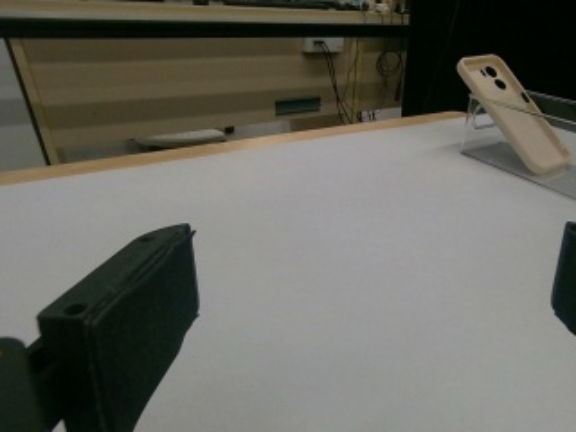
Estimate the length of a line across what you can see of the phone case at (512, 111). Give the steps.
Physical size ~ 17.6 cm
Edge pixels: (472, 56), (556, 170)
Apparent size = sqrt((556 - 472)**2 + (170 - 56)**2) = 142 px
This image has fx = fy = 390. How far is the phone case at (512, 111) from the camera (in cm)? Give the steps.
Depth = focal length * physical size / apparent size = 390 * 17.6 / 142 = 48.3 cm
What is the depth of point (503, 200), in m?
0.381
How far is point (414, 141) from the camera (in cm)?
53.2
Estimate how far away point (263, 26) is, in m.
1.114
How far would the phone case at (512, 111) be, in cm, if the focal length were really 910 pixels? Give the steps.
Depth = focal length * physical size / apparent size = 910 * 17.6 / 142 = 112.8 cm
